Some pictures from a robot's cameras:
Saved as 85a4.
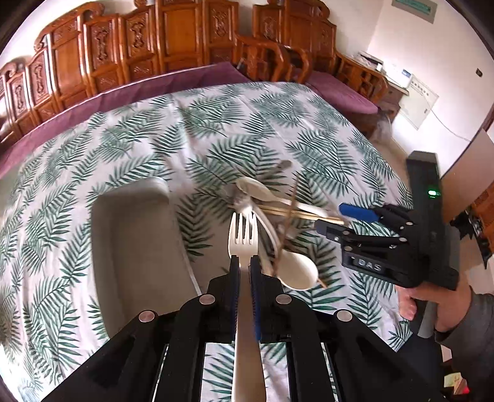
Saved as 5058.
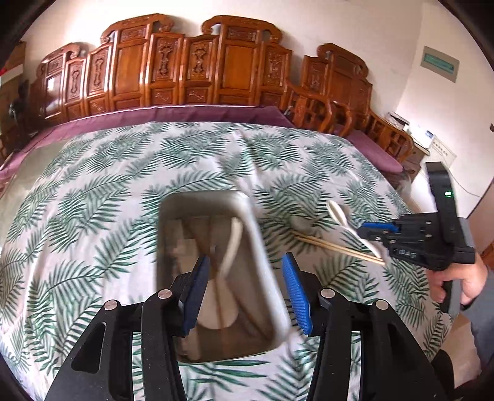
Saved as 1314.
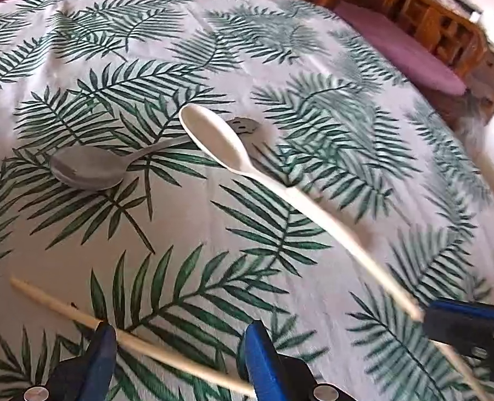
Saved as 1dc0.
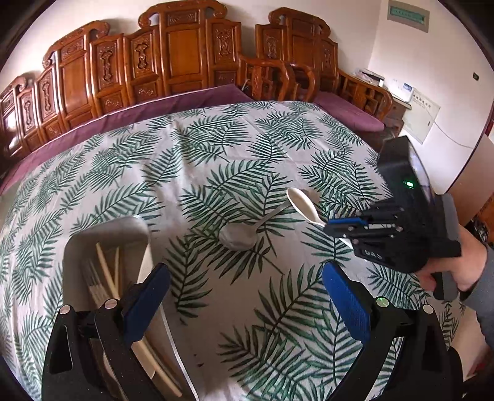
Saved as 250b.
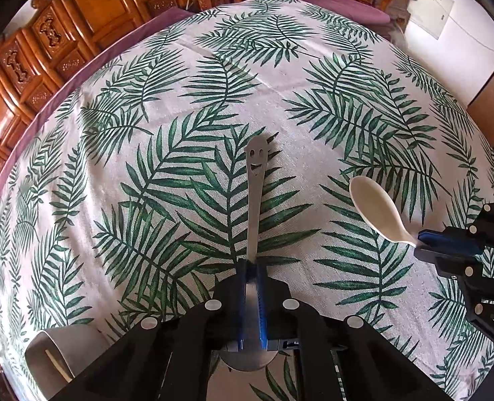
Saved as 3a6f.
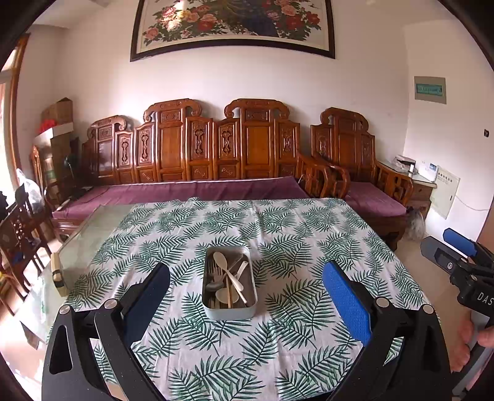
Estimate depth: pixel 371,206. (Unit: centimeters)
106.4 cm.
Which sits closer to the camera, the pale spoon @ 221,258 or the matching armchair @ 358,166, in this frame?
The pale spoon is the nearer one.
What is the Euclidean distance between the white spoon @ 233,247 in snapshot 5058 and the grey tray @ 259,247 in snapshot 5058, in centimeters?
It's about 3.8 cm.
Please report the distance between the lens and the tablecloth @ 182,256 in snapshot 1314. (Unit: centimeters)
Around 18.5 cm.
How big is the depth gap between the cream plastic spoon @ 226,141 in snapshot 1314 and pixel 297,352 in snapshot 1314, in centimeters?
7.3 cm more distance.
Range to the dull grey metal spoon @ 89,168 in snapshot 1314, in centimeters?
About 19.3 cm from the camera.
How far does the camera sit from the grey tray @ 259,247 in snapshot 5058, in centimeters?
About 22.0 cm.
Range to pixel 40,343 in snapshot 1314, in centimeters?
Roughly 13.1 cm.
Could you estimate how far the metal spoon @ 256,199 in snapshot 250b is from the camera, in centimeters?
Maybe 14.2 cm.
